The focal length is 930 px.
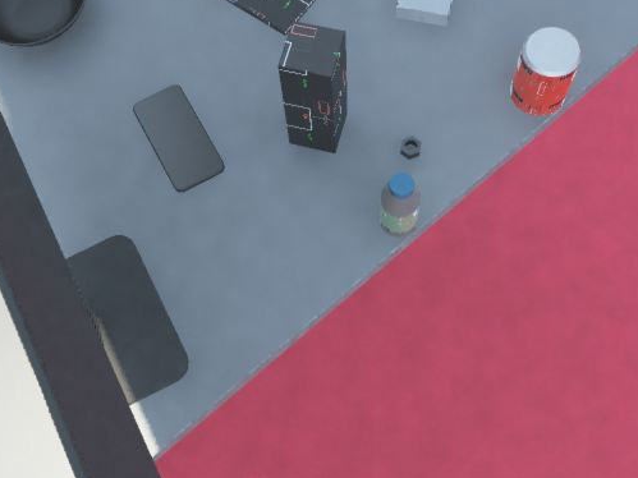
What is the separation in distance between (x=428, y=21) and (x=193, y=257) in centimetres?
47.9

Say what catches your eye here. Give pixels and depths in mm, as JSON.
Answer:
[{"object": "phone", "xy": [178, 138], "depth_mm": 1282}]

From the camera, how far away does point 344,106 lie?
1.250 m

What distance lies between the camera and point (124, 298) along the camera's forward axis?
1.198 metres

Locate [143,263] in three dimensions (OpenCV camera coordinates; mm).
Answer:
(-232, 33, 1216)

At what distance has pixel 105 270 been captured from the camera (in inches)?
47.77

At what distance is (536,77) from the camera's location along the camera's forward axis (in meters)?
1.194

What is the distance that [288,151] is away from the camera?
1.277m

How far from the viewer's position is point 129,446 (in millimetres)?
919

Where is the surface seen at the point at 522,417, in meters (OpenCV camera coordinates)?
(0.401, 0.353, 1.869)

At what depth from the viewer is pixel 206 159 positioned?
1.269 m

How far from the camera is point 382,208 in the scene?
1171 millimetres
